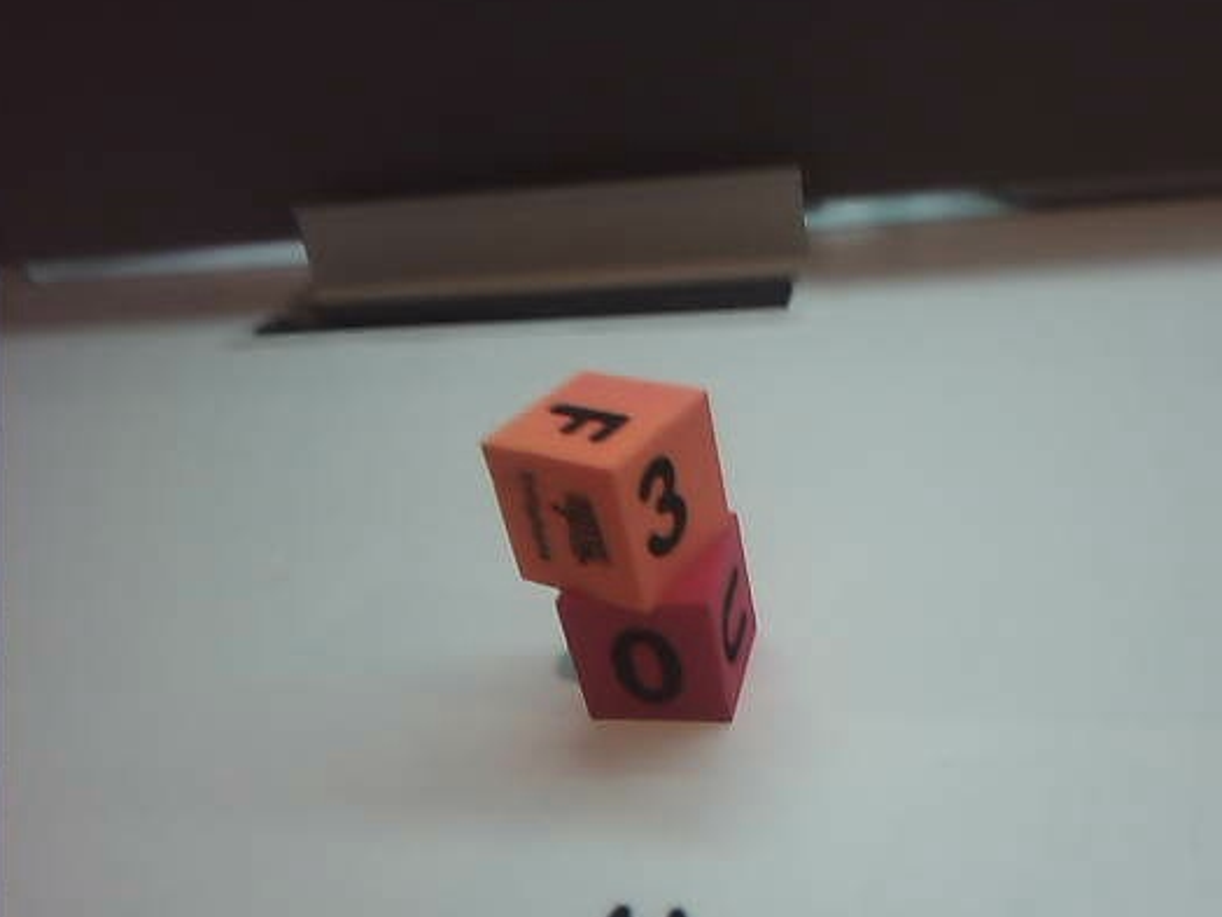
Would a ruler show the orange block at (x=605, y=472) as wider than 10 centimetres? (Y/N)
=> N.
What distance is the orange block at (x=605, y=472) from the camera at?
=> 29.6 centimetres.
